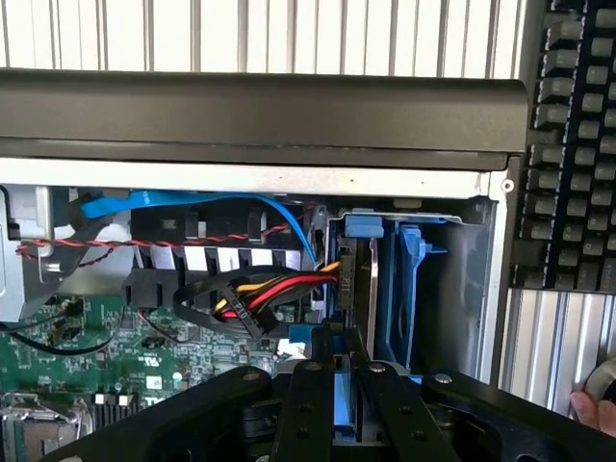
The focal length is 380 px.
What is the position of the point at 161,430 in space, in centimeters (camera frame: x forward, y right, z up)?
(7.8, -3.0, -4.1)

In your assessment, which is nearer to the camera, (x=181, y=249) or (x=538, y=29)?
(x=181, y=249)

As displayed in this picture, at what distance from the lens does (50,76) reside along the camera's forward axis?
0.510 feet

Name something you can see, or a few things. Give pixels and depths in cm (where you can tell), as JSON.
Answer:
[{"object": "dark keyboard", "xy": [577, 144], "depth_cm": 28.1}, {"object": "disk", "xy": [346, 409]}, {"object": "flat blue data cable", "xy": [173, 198]}]

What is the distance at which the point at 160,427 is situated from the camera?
0.258ft

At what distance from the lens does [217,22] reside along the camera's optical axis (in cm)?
31.4

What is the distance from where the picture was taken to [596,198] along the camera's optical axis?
282 mm

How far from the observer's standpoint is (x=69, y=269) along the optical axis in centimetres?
18.3

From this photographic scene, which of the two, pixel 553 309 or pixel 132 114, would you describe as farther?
pixel 553 309

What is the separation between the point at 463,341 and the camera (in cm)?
18.8

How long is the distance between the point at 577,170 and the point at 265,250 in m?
0.242

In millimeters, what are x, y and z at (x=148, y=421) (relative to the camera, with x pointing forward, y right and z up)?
(81, -34, -40)

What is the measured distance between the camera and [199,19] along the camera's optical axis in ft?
1.030

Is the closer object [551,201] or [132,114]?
[132,114]

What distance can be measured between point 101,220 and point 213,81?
112 mm

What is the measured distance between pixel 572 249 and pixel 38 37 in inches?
18.48

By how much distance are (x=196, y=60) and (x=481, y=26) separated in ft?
0.779

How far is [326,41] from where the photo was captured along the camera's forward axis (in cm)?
31.2
